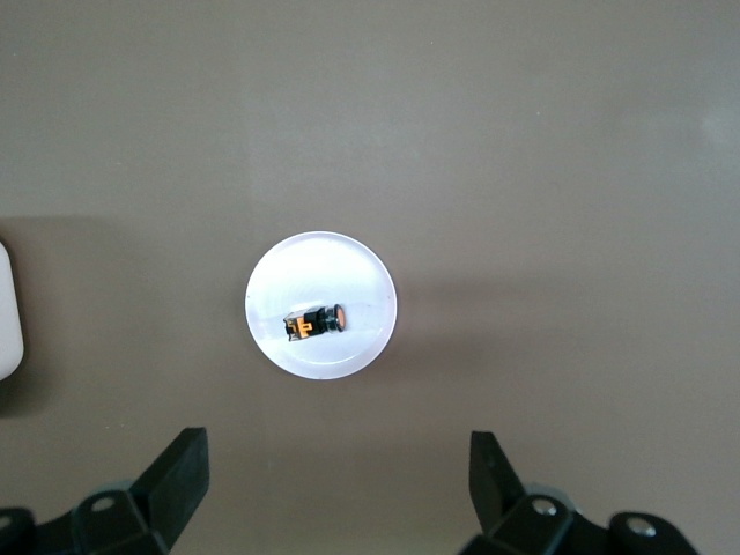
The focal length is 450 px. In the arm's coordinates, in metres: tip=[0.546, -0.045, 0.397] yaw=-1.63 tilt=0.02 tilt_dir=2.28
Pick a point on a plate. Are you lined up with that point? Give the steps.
Plate: pixel (317, 268)
Spot straight below the gripper: (365, 286)
Error right in the image ≈ -0.059 m
Error up in the image ≈ 0.023 m
Image right, in the arm's axes = (cos(yaw), sin(yaw)) = (cos(-1.63), sin(-1.63)) = (-0.059, -0.998)
Image up, in the arm's axes = (-sin(yaw), cos(yaw)) = (0.998, -0.059)
Move = error right * image right + error up * image up = -0.059 * (-0.059, -0.998) + 0.023 * (0.998, -0.059) = (0.026, 0.058) m
Goal = tip + move = (0.546, -0.045) + (0.026, 0.058) = (0.572, 0.013) m
Length of the move = sqrt(0.026^2 + 0.058^2) = 0.064 m
Lined up (within 0.02 m)? 0.064 >= 0.02, so no
